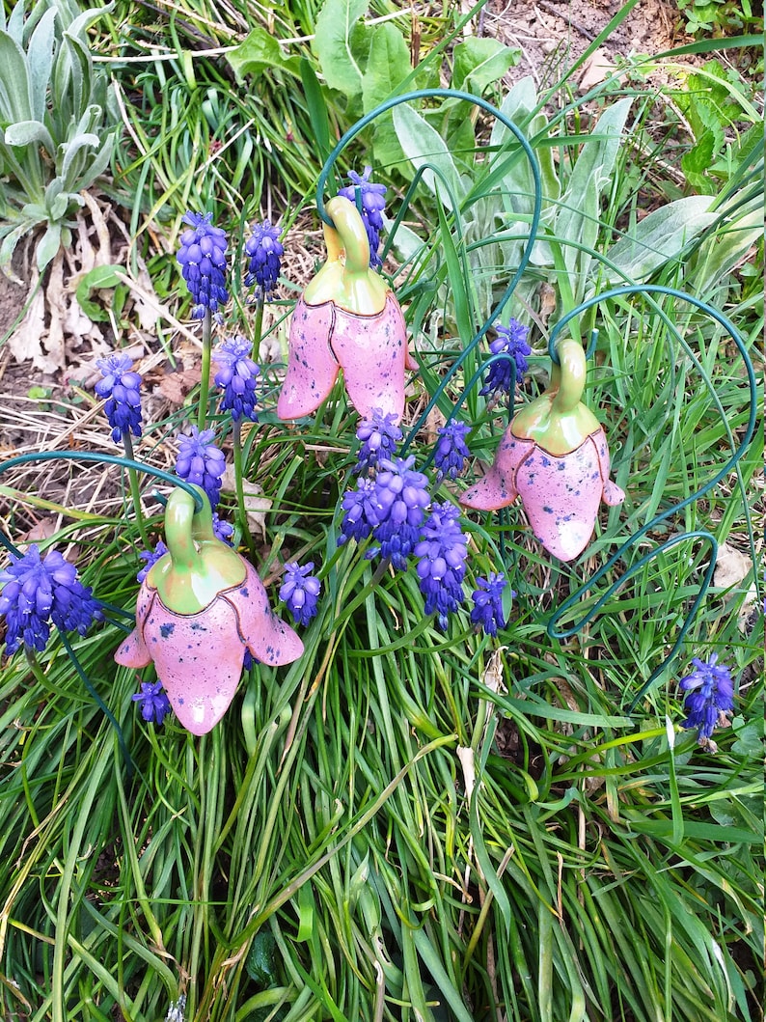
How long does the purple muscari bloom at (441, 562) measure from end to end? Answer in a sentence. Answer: Measured end to end, the purple muscari bloom at (441, 562) is approximately 0.048 m.
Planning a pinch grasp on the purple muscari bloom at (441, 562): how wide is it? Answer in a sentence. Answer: The breadth of the purple muscari bloom at (441, 562) is about 0.018 m.
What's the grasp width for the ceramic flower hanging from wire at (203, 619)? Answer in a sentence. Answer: In reality, the ceramic flower hanging from wire at (203, 619) is 0.061 m wide.
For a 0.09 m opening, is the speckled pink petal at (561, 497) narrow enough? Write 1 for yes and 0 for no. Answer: 1
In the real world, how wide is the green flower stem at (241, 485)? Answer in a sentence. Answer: The green flower stem at (241, 485) is roughly 0.004 m across.
